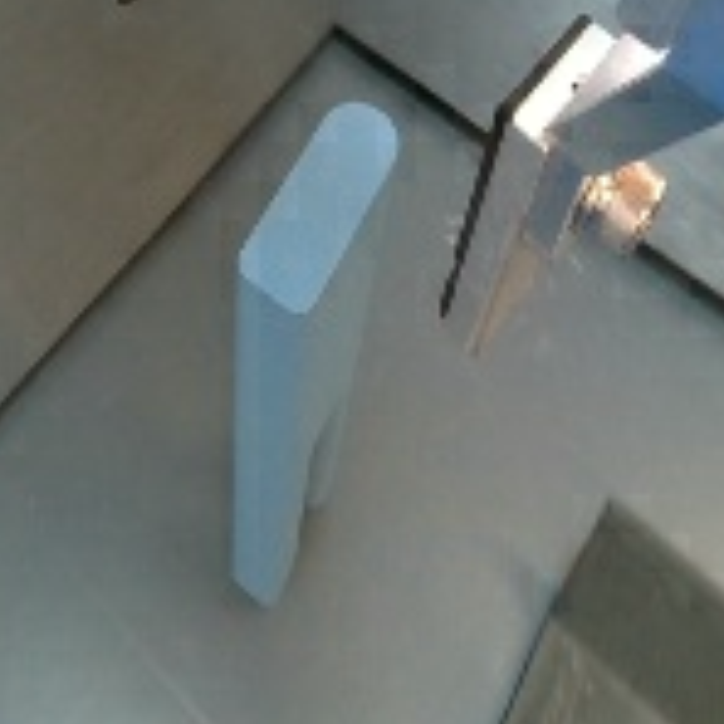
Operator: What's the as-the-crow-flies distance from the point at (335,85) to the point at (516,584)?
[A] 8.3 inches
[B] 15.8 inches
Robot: A
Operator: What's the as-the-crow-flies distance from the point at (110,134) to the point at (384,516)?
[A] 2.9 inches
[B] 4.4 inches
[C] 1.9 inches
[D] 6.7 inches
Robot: D
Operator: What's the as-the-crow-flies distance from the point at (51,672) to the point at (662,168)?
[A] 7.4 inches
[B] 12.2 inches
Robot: B
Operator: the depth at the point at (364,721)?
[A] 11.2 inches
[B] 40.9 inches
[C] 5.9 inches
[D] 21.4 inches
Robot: A
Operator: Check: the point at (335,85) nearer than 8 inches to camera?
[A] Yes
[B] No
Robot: B
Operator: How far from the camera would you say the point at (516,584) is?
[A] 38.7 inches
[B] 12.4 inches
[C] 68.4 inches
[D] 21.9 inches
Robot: B
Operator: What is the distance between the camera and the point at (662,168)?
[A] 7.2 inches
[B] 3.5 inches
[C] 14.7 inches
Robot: C
